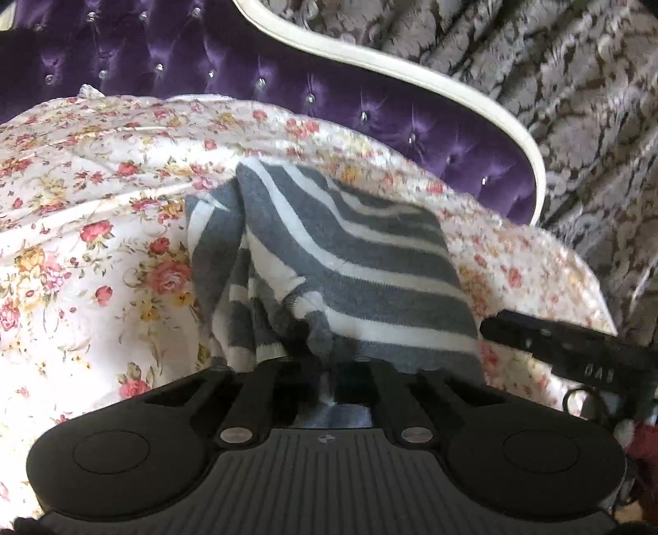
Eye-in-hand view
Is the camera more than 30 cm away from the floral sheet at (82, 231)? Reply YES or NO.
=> NO
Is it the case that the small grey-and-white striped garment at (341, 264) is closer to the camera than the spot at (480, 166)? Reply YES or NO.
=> YES
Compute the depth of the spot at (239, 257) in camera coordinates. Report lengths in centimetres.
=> 17.6 cm
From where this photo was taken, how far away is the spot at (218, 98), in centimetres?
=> 42.6 cm
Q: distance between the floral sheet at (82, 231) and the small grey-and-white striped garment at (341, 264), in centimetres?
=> 18.1 cm
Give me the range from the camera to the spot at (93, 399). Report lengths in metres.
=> 0.113 m
